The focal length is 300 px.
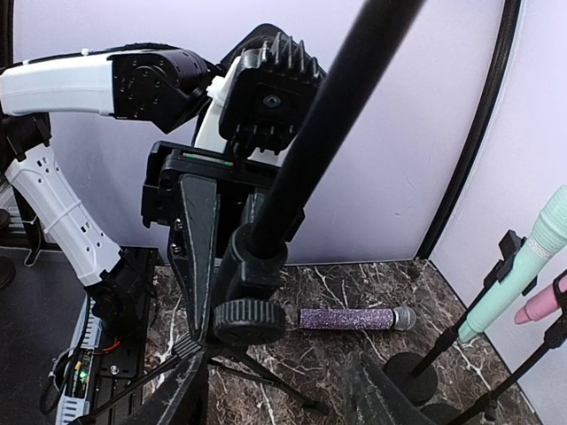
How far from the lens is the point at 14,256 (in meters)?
0.500

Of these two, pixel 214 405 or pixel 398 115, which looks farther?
pixel 398 115

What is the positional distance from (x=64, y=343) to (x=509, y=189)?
93.2 centimetres

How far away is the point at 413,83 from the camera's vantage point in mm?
544

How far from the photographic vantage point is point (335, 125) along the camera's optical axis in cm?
6.3

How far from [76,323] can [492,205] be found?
2.956 feet

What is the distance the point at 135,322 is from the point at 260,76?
45.9 centimetres

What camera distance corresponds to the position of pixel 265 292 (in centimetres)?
9.1

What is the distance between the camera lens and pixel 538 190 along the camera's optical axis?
18.36 inches

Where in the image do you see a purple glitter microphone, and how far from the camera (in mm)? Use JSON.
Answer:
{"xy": [354, 319], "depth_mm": 522}

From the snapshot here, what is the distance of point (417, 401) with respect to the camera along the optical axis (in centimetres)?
39.9

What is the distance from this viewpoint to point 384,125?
1.918 feet

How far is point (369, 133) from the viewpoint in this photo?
0.589 meters

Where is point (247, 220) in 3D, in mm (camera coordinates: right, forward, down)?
(-14, 152, 3)

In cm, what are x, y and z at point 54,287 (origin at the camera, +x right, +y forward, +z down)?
(-43.2, 47.4, 14.5)

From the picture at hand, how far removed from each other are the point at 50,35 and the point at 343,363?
76.1 centimetres

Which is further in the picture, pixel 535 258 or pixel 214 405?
pixel 214 405

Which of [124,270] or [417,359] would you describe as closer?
[124,270]
